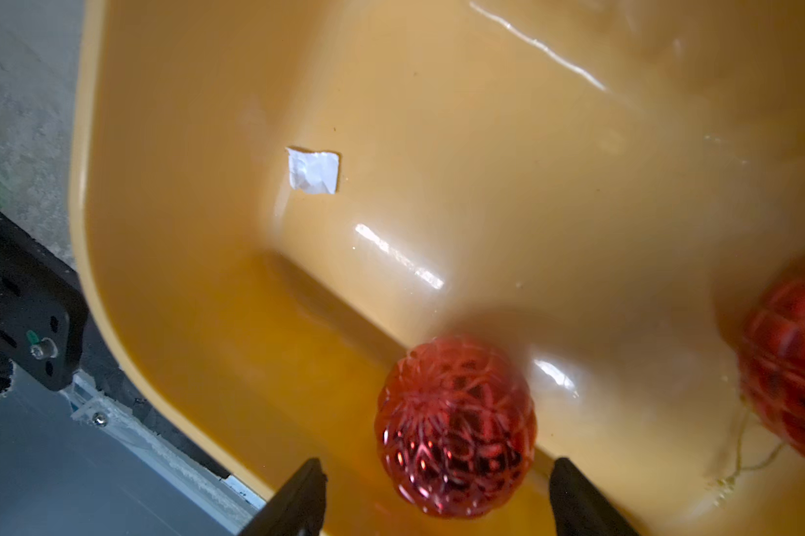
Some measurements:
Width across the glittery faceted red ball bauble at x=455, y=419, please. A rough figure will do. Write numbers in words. fifty-three millimetres
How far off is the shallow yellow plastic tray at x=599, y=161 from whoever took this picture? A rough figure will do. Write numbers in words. one hundred nine millimetres
